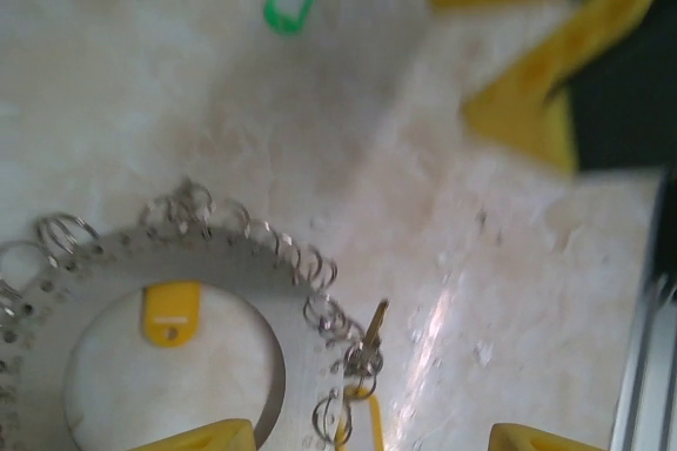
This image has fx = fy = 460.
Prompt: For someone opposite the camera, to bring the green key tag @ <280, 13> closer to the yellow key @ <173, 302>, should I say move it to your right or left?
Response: right

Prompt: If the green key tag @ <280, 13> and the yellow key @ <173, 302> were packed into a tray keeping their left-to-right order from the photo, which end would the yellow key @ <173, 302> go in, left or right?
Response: left

